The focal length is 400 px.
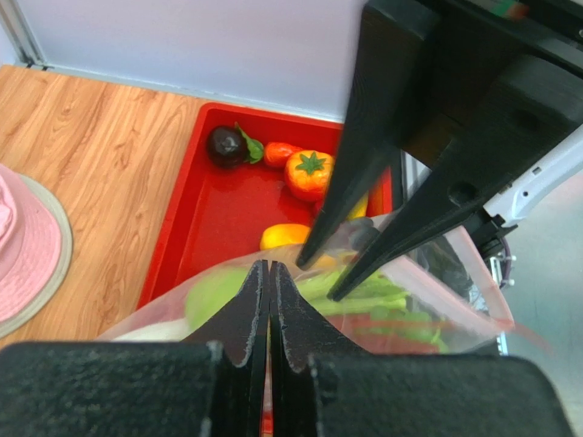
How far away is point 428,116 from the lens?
0.160 metres

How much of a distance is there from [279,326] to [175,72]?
2.523 ft

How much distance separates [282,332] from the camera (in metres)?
0.082

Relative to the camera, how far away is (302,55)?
2.281 feet

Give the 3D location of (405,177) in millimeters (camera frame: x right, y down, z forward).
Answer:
(194, -70, 687)

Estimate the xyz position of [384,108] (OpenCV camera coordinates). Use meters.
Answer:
(0.032, -0.038, 0.137)

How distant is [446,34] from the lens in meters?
0.122

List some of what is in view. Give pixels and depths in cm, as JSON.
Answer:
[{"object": "dark eggplant", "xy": [227, 146], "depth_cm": 58.9}]

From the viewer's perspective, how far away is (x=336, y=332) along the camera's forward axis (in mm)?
81

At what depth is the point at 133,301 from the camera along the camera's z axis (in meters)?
0.505

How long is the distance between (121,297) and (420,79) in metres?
0.479

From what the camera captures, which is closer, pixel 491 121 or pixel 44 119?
pixel 491 121

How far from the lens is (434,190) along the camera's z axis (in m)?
0.140

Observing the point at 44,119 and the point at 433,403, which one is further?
the point at 44,119

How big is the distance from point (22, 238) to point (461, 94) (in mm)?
505

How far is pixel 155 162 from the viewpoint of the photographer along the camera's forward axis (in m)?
0.623

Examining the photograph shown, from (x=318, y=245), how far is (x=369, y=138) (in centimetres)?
5.5

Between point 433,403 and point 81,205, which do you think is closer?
point 433,403
